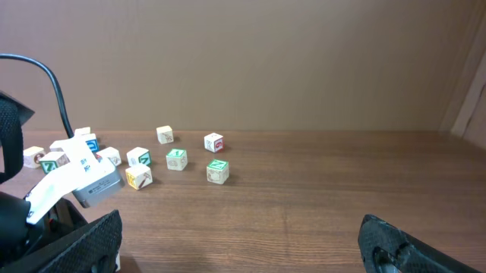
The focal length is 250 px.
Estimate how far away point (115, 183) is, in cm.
23.5
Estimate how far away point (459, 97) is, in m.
0.610
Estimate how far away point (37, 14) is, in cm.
52.6
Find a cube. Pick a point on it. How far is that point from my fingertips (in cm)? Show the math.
Where the fingertips would meet: pixel (240, 226), depth: about 9.5 cm
Cube: pixel (218, 167), depth: about 42.5 cm
Forward = object depth - fingertip depth = 42.5 - 9.5 = 33.0 cm
Right of the fingertips: about -3.8 cm
Down from the fingertips: about 1.9 cm
Straight-line distance = sqrt(forward^2 + right^2 + down^2) = sqrt(33.0^2 + (-3.8)^2 + 1.9^2) = 33.3 cm
